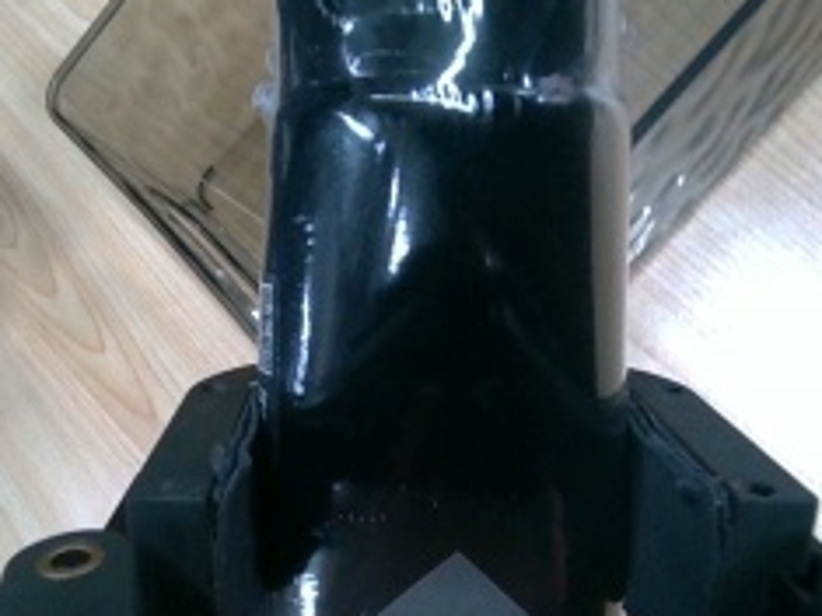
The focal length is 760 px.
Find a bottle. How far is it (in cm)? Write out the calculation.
Pixel: (445, 551)
Edges: (260, 378), (620, 384)
Size in pixels = √((620 − 260)² + (384 − 378)²) = 360 px
Physical size ≈ 4.0 cm
Depth = focal length × physical size ÷ size in pixels = 760 × 4.0 ÷ 360 = 8.4 cm
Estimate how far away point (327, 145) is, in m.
0.078
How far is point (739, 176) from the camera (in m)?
0.220
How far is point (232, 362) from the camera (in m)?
0.280
